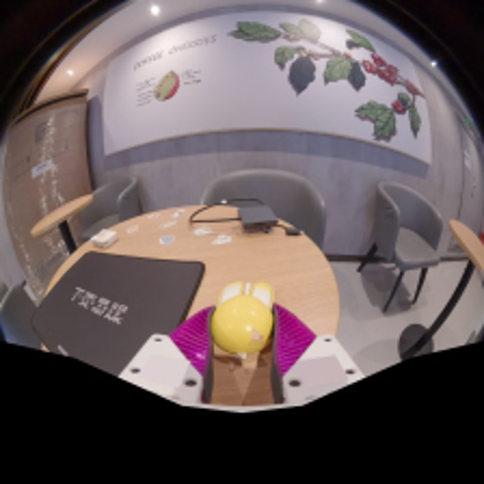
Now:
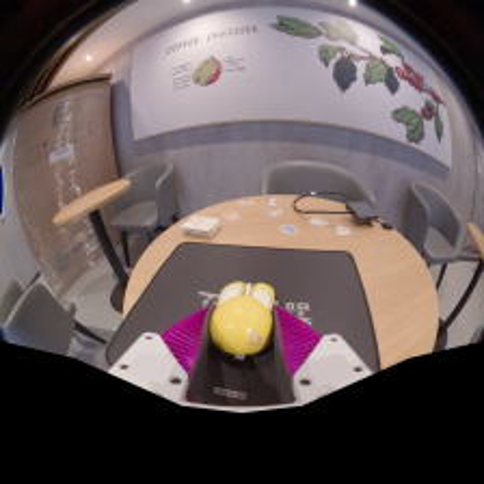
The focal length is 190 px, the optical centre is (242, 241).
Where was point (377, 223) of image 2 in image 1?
[281, 229]
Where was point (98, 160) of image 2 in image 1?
[73, 175]
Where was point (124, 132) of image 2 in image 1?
[97, 147]
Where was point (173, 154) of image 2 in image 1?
[138, 168]
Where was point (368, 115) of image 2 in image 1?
[327, 115]
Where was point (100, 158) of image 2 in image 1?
[75, 173]
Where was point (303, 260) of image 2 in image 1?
[151, 269]
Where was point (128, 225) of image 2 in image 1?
hidden
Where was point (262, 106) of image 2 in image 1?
[216, 117]
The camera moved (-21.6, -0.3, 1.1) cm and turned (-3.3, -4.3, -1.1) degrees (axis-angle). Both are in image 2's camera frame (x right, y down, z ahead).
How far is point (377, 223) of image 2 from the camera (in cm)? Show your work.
In image 1: (281, 229)
Lens distortion: too large to triangulate
Estimated depth ~ 37.1 cm
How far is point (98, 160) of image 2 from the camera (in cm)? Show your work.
In image 1: (73, 175)
Lens distortion: too large to triangulate
Estimated depth ~ 127.2 cm
